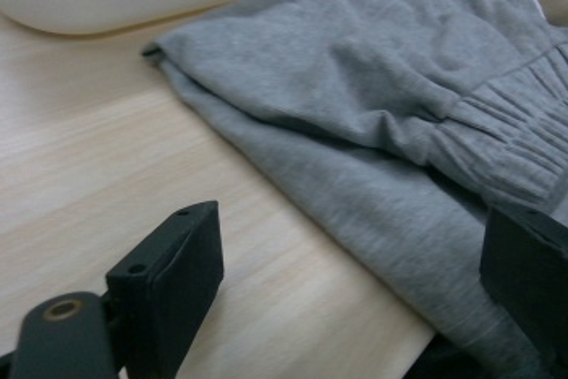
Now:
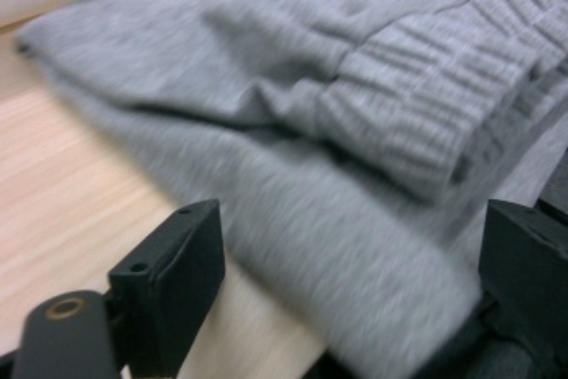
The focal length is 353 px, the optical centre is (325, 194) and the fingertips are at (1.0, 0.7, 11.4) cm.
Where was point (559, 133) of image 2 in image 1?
out of view
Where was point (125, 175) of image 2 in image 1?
[248, 177]
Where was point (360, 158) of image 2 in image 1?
[461, 183]
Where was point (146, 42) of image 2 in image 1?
[265, 63]
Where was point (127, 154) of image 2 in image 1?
[249, 158]
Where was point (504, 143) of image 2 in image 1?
[565, 183]
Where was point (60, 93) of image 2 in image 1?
[191, 98]
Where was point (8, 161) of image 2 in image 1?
[145, 151]
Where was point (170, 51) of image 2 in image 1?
[286, 72]
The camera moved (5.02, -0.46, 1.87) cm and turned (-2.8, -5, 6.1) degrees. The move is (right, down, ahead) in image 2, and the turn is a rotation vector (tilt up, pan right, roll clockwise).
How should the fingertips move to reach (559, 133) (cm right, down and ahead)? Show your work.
Match in image 1: out of view, so can't triangulate
Estimated depth ≈ 14.5 cm
Right of the camera = (x − centre x) × depth / focal length = (559 − 325) × 14.5 / 353 = 9.6 cm
Down from the camera = (y − centre y) × depth / focal length = (133 − 194) × 14.5 / 353 = -2.5 cm
From the fingertips = (right, down, depth) − fingertips = (9.6, -2.5, 14.5) − (1.0, 0.7, 11.4) = (8.6, -3.2, 3.1) cm
Would closing now pinch that exact spot? no
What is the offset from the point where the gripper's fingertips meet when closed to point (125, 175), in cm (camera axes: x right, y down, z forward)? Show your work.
Match in image 1: (248, 177)
Lens distortion: small
With the camera's turn undone = (248, 177) rotated by (2.8, 5, -6.1) degrees = (277, 167)
Parallax in x = 277 − 125 = 152 px
Pixels from centre = 277 − 325 = -48 px
Depth = (focal length × move right − pixels from centre × move ahead) / parallax = (353 × 5.02 − (-48) × 1.87) / 152 = (1772.06 − (-89.76)) / 152 = 1861.82 / 152 = 12.2 cm
Right of the camera = (x − centre x) × depth / focal length = (125 − 325) × 12.2 / 353 = -6.9 cm
Down from the camera = (y − centre y) × depth / focal length = (175 − 194) × 12.2 / 353 = -0.7 cm
From the fingertips = (right, down, depth) − fingertips = (-6.9, -0.7, 12.2) − (1.0, 0.7, 11.4) = (-7.9, -1.4, 0.8) cm
Would closing now pinch that exact spot? no
